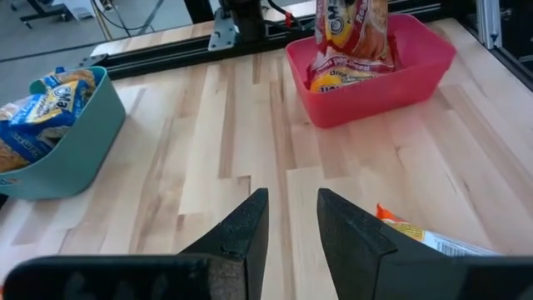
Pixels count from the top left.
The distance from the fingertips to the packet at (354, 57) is 288 millimeters.
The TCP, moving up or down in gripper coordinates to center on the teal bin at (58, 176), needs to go 83 millimeters down.
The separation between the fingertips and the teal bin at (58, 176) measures 344 millimeters.
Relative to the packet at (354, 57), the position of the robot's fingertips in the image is lower.
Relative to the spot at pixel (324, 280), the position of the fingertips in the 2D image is higher.
